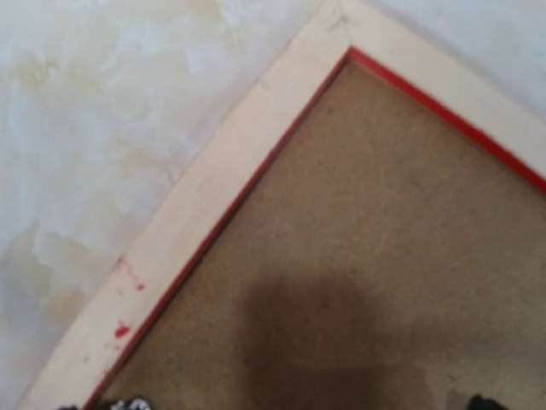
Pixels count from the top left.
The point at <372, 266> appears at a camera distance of 12 centimeters.
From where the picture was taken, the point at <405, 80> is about 12 centimeters away.
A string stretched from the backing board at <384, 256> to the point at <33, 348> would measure 11 centimeters.
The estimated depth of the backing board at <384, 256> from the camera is 12 centimeters.
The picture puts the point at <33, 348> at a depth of 12 centimeters.
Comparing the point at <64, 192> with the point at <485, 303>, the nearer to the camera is the point at <485, 303>.
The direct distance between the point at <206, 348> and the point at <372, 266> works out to 5 centimeters.
